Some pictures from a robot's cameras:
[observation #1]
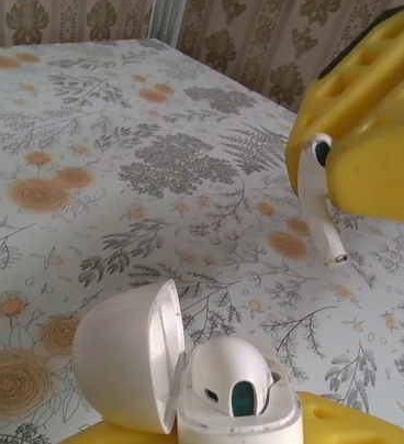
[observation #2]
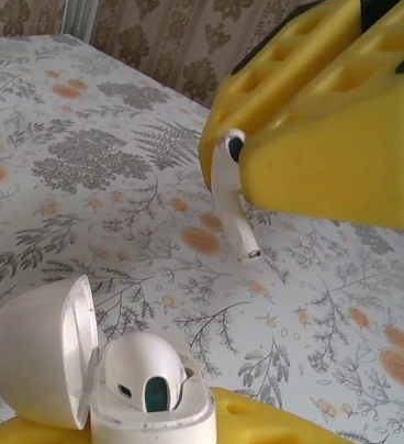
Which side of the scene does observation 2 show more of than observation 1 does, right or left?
right
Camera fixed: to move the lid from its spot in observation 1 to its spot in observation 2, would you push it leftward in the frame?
yes
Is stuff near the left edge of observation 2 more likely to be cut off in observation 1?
no
